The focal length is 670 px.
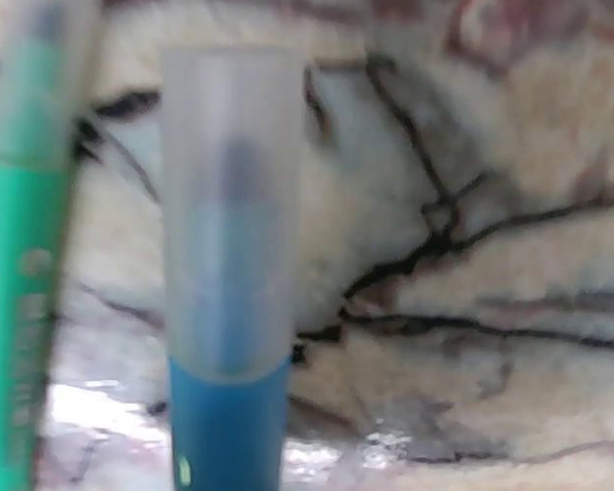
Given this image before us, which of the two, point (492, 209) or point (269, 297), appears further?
point (492, 209)

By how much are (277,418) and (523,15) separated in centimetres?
7.6

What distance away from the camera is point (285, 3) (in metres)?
0.103

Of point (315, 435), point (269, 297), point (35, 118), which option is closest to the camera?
point (269, 297)

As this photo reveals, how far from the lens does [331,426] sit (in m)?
0.122

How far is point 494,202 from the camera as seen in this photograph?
112 mm

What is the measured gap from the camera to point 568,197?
112 mm

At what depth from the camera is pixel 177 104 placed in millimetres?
65

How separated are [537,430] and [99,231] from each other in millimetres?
92

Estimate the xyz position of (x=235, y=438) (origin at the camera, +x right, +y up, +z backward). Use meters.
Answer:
(-0.008, -0.023, -0.075)

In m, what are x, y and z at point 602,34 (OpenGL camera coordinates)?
(0.054, 0.035, -0.105)

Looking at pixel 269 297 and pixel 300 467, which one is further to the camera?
pixel 300 467

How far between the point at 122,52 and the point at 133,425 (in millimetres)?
69

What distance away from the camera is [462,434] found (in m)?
0.123

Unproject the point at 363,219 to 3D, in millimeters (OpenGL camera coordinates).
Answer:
(10, 4, -112)

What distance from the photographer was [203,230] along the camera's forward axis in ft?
0.222

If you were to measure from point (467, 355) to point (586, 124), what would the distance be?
46 mm

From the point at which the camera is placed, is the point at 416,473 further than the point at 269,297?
Yes

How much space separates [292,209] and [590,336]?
0.077 m

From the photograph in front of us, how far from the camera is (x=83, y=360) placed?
0.385 feet

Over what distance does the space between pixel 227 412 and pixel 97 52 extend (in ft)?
0.211

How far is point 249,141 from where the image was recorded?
0.066 m

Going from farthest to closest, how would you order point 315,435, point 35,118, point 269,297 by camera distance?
point 315,435
point 35,118
point 269,297
